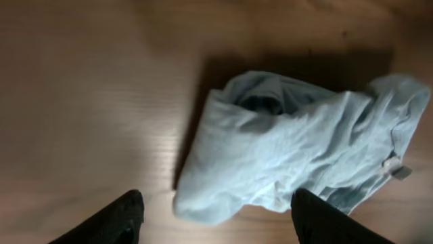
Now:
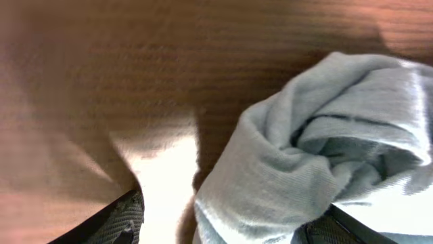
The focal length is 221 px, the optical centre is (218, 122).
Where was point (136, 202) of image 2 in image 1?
on the gripper
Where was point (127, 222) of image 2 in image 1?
on the gripper
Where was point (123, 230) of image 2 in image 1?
on the gripper
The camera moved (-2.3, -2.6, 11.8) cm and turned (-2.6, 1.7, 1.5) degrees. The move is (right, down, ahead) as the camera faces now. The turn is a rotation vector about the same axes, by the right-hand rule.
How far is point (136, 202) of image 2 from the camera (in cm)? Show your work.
Same point in image 1: it moves with the camera, so can't triangulate
Depth by eye ≈ 9.0 cm
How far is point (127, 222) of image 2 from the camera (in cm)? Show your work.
Same point in image 1: it moves with the camera, so can't triangulate
Depth by eye ≈ 8.2 cm
